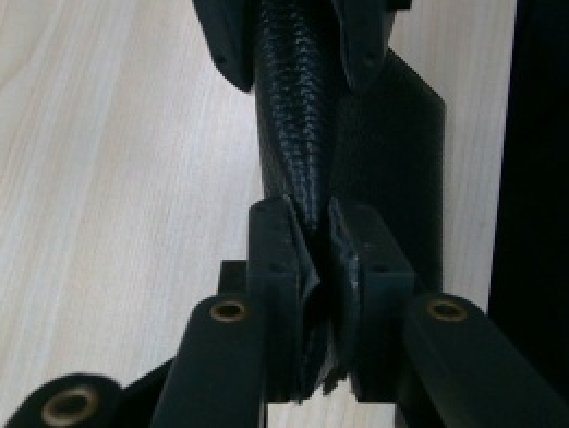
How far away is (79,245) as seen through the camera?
0.744 feet

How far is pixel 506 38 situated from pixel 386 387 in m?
0.197

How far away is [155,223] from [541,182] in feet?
0.625

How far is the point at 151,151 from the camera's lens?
0.758 feet

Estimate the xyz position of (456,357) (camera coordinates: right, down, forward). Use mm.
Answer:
(22, 19, 63)

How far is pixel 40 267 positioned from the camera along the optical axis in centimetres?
22.7

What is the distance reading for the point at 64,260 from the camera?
22.6 cm

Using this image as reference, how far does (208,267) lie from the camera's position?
0.719 feet

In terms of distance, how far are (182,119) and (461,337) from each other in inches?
7.61

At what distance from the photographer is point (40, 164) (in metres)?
0.236

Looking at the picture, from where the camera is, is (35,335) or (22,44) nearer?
(35,335)

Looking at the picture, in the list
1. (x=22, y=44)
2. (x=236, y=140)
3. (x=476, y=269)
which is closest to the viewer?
(x=476, y=269)

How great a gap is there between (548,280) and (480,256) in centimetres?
4.5

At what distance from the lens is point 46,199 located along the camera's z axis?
0.232m

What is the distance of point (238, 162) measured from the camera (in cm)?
22.6

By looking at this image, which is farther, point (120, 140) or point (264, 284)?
point (120, 140)

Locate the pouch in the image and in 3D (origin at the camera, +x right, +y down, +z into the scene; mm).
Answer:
(295, 103), at (2, -26, 109)

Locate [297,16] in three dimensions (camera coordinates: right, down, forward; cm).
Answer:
(0.3, -4.7, 11.2)
